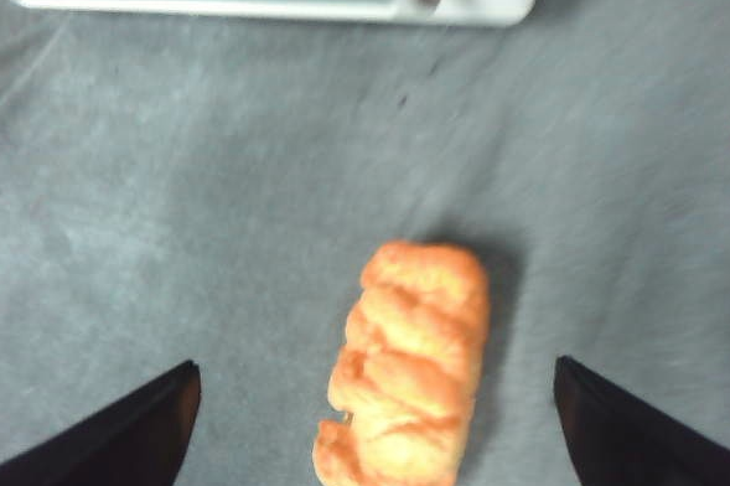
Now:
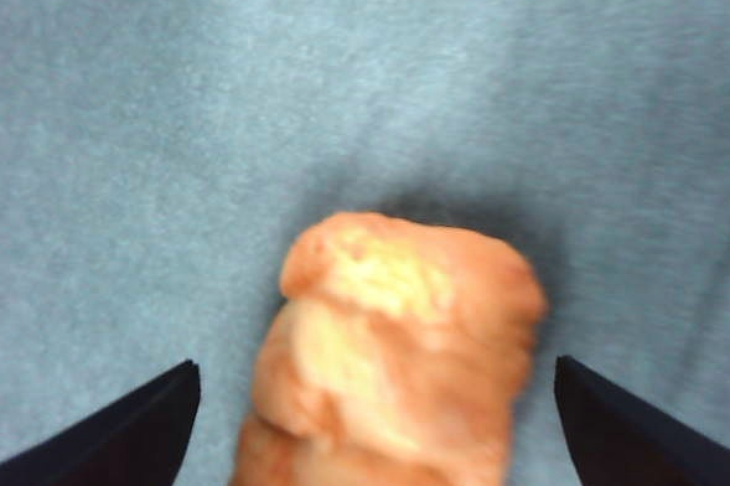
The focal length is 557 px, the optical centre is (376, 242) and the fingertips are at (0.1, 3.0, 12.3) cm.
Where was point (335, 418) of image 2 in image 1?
[381, 336]
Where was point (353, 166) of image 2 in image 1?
[407, 225]
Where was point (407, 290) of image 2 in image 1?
[414, 276]
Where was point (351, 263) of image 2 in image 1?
[390, 265]
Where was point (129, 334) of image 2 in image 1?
[293, 322]
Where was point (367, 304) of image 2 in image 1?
[396, 284]
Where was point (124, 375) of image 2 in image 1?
[290, 343]
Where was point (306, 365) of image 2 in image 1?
[367, 312]
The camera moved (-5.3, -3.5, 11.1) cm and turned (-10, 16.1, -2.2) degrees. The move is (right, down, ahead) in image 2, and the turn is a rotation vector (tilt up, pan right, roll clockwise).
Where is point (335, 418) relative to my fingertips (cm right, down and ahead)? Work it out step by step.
In image 1: (381, 336)
Lens distortion: small
With the camera's turn undone = (381, 336) rotated by (10, -16.1, 2.2) degrees = (219, 236)
Parallax in y = 236 - 418 = -182 px
Pixels from centre = 236 - 242 = -6 px
Depth = (focal length * move down - pixels from centre * move ahead) / parallax = (557 * (-3.5) - (-6) * 11.1) / (-182) = (-1949.5 - (-66.6)) / (-182) = -1882.9 / (-182) = 10.3 cm
Right of the camera = (x - centre x) * depth / focal length = (335 - 376) * 10.3 / 557 = -0.8 cm
Down from the camera = (y - centre y) * depth / focal length = (418 - 242) * 10.3 / 557 = 3.3 cm
Offset = (right, down, depth) - fingertips = (-0.8, 3.3, 10.3) - (0.1, 3.0, 12.3) = (-0.9, 0.3, -2.0) cm
Between the fingers? yes
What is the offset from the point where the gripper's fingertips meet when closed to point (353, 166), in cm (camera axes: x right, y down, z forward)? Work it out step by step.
In image 1: (407, 225)
Lens distortion: small
With the camera's turn undone = (407, 225) rotated by (10, -16.1, 2.2) degrees = (249, 122)
Parallax in x = 249 - 353 = -104 px
Pixels from centre = 249 - 376 = -127 px
Depth = (focal length * move right - pixels from centre * move ahead) / parallax = (557 * (-5.3) - (-127) * 11.1) / (-104) = (-2952.1 - (-1409.7)) / (-104) = -1542.4 / (-104) = 14.8 cm
Right of the camera = (x - centre x) * depth / focal length = (353 - 376) * 14.8 / 557 = -0.6 cm
Down from the camera = (y - centre y) * depth / focal length = (166 - 242) * 14.8 / 557 = -2.0 cm
Offset = (right, down, depth) - fingertips = (-0.6, -2.0, 14.8) - (0.1, 3.0, 12.3) = (-0.7, -5.0, 2.5) cm
Between the fingers? no
